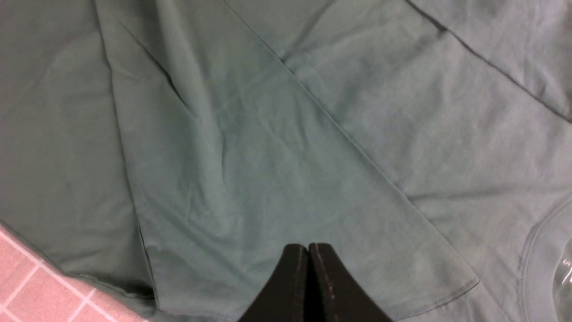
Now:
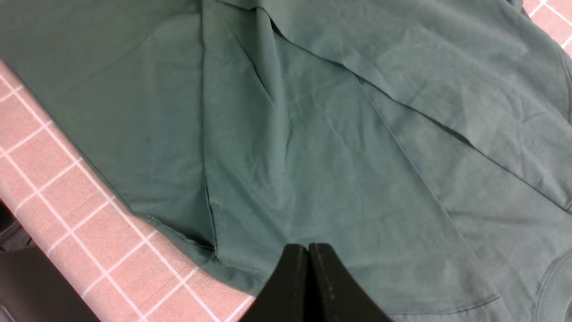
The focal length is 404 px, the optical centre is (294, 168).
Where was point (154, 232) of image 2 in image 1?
[94, 290]
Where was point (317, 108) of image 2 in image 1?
[249, 111]
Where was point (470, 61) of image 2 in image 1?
[410, 21]
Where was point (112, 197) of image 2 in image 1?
[41, 260]
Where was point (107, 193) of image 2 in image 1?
[35, 257]
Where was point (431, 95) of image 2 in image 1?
[372, 70]
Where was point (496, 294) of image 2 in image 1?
[474, 279]
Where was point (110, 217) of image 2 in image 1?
[43, 282]
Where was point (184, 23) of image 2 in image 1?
[84, 45]
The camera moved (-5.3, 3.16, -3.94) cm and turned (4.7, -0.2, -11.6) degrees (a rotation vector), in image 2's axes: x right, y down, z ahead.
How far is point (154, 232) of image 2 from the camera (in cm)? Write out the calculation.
Match in image 1: (94, 290)
Lens distortion: small
Corrected for the turn = (94, 290) rotated by (-4.7, 0.2, 11.6) degrees = (67, 282)
Disparity in x = 67 - 154 = -87 px
Pixels from centre = 67 - 294 = -227 px
Depth = (focal length · move right - pixels from centre · move ahead) / disparity = (404 · (-5.3) - (-227) · (-3.94)) / (-87) = (-2141.2 - 894.38) / (-87) = -3035.58 / (-87) = 34.9 cm
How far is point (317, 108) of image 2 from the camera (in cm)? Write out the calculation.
Match in image 1: (249, 111)
Lens distortion: small
Corrected for the turn = (249, 111) rotated by (-4.7, 0.2, 11.6) degrees = (260, 137)
Disparity in x = 260 - 317 = -57 px
Pixels from centre = 260 - 294 = -34 px
Depth = (focal length · move right - pixels from centre · move ahead) / disparity = (404 · (-5.3) - (-34) · (-3.94)) / (-57) = (-2141.2 - 133.96) / (-57) = -2275.16 / (-57) = 39.9 cm
